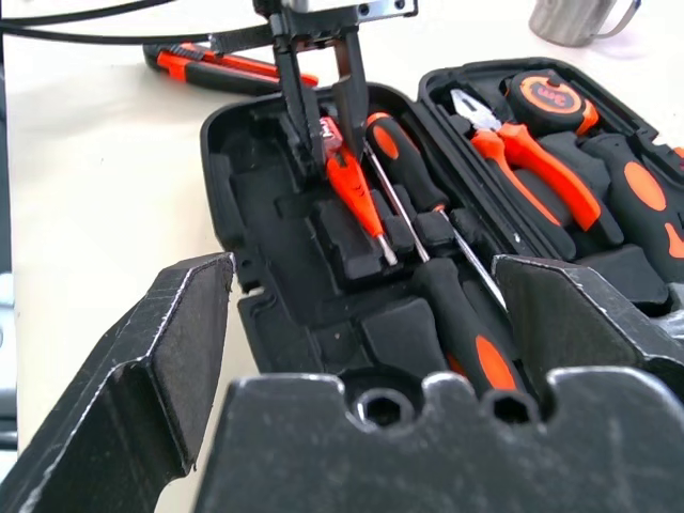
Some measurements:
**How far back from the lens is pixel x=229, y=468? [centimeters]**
4.3 cm

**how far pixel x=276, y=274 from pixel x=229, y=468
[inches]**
7.0 in

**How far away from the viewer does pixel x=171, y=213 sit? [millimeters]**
248 mm

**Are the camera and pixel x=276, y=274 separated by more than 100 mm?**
yep

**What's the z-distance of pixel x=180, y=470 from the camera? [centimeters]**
6.8 cm

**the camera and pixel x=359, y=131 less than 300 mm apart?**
yep

